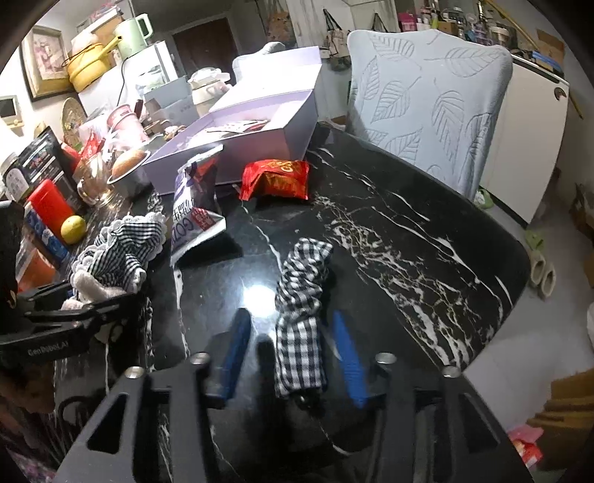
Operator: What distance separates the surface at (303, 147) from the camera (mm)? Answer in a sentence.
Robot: The camera sees the surface at (303, 147) at a depth of 265 mm.
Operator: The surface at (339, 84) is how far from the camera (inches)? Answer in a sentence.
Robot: The camera sees the surface at (339, 84) at a depth of 66.8 in.
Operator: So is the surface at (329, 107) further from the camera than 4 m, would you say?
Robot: no
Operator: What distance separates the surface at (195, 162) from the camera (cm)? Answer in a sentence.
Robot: The estimated depth of the surface at (195, 162) from the camera is 20.2 cm.
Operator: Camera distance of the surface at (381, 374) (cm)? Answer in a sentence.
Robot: Along the camera's viewing axis, the surface at (381, 374) is 7.0 cm out.
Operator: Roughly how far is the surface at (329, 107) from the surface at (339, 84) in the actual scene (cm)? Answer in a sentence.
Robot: Measured in 3D, the distance from the surface at (329, 107) to the surface at (339, 84) is 26.9 cm.
